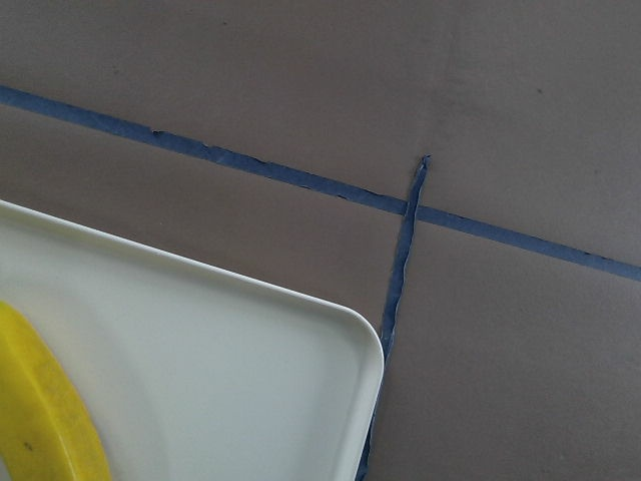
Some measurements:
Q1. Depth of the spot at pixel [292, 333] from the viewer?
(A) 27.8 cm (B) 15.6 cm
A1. (A) 27.8 cm

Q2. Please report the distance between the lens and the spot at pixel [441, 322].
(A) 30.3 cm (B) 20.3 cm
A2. (A) 30.3 cm

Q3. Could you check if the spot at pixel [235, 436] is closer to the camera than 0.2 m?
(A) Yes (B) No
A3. (B) No

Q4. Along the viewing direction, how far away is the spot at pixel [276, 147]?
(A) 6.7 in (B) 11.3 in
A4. (B) 11.3 in

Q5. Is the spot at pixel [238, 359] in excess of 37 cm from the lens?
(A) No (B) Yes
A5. (A) No

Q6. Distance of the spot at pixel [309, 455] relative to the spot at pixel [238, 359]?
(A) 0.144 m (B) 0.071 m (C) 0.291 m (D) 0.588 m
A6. (B) 0.071 m

